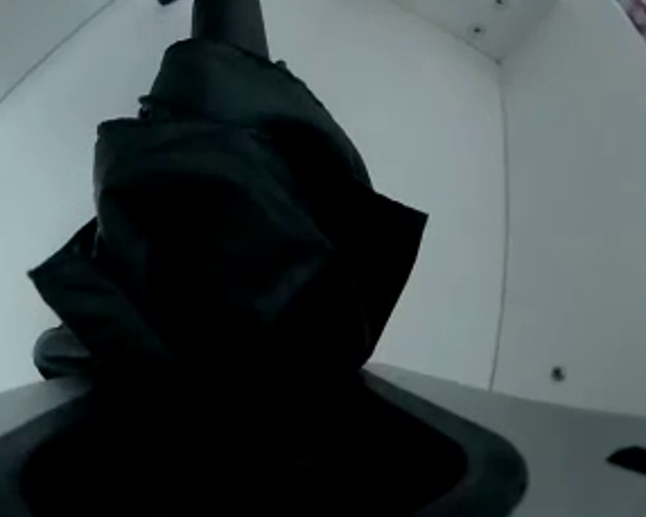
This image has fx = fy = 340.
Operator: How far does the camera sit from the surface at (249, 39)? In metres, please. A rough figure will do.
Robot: 0.10
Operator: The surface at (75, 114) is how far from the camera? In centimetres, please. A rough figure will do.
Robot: 15
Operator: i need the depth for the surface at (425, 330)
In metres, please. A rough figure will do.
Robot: 0.20
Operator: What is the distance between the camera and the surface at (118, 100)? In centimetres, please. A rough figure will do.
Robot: 16
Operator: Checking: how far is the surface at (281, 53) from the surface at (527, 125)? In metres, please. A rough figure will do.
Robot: 0.19
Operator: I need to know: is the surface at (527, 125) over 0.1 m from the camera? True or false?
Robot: true
